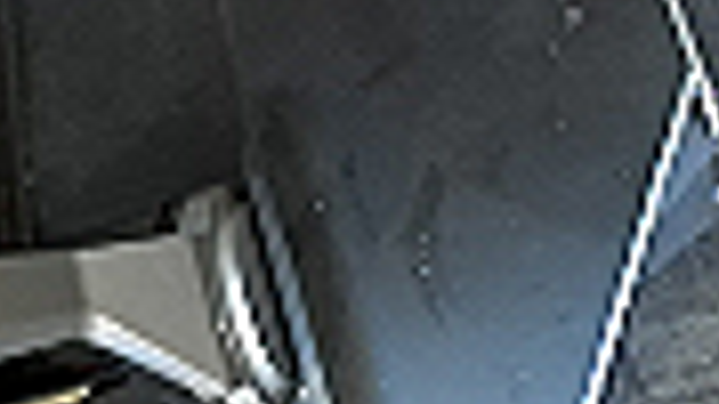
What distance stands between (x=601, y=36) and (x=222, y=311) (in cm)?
24.6

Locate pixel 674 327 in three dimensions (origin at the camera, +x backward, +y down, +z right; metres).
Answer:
(-0.661, 0.111, 0.271)

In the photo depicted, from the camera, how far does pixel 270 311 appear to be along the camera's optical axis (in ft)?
1.178

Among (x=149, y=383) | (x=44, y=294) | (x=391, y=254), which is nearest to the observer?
(x=44, y=294)

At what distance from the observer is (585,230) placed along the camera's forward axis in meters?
0.387

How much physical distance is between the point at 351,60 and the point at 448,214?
0.107 m

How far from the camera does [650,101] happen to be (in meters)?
0.391

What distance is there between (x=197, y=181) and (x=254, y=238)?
105 millimetres

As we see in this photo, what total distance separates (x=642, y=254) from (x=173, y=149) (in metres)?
0.283

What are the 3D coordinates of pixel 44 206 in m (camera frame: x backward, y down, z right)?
(-0.471, 0.002, -0.222)

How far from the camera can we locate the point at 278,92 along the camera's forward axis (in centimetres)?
42.8

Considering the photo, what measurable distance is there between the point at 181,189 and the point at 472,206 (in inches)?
7.30

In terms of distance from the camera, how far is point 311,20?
431mm

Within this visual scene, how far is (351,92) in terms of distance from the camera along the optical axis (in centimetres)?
41.9

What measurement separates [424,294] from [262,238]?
94 millimetres

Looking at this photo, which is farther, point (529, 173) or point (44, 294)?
point (529, 173)

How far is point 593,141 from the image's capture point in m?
0.393

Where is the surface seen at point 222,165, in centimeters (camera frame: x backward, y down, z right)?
(-45.2, -2.4, -9.0)

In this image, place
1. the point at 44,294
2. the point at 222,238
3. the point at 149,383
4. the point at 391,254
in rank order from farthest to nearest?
1. the point at 391,254
2. the point at 222,238
3. the point at 149,383
4. the point at 44,294

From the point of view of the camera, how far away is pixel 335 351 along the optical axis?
396 millimetres

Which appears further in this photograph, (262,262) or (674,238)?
(674,238)

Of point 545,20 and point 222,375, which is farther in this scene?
point 545,20

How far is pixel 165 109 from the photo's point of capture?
47.0 cm
